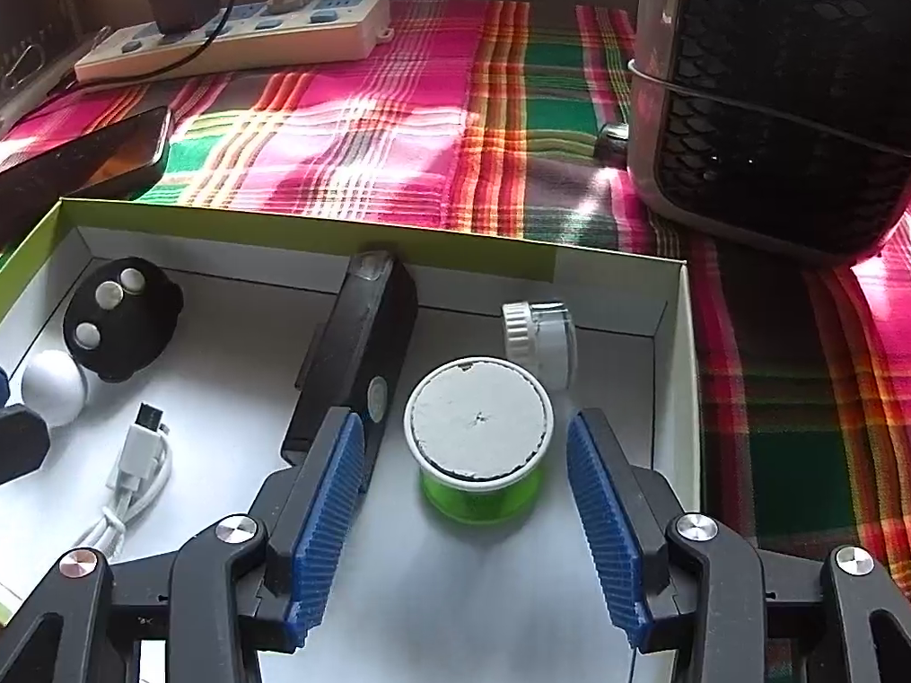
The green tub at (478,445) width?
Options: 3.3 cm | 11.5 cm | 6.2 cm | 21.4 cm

3.3 cm

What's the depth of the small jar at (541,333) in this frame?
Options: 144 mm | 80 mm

144 mm

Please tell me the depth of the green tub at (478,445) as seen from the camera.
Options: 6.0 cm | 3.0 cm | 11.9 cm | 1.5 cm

11.9 cm

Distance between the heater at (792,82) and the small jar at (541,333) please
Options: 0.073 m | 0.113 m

0.113 m

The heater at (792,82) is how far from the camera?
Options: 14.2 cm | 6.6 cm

14.2 cm

